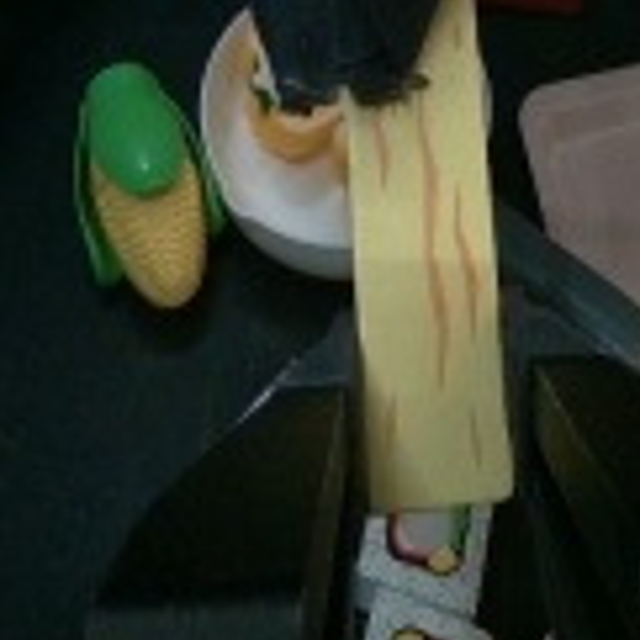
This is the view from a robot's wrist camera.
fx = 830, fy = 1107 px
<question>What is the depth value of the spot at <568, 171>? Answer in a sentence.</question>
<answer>It's roughly 372 mm from the lens.</answer>
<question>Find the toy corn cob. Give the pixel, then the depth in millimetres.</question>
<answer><140, 177>, 334 mm</answer>
